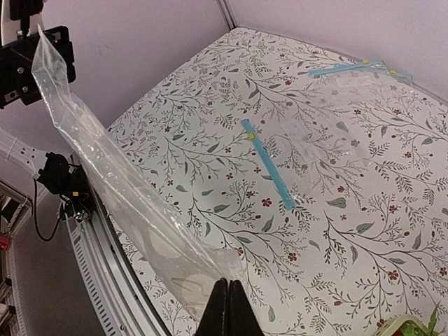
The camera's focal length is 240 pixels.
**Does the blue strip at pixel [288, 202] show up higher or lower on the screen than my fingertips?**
The blue strip at pixel [288, 202] is higher in the frame.

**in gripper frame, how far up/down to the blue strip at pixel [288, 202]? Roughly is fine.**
Move 0.13 meters down.

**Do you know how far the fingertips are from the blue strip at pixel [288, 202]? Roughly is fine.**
Something like 0.31 meters.

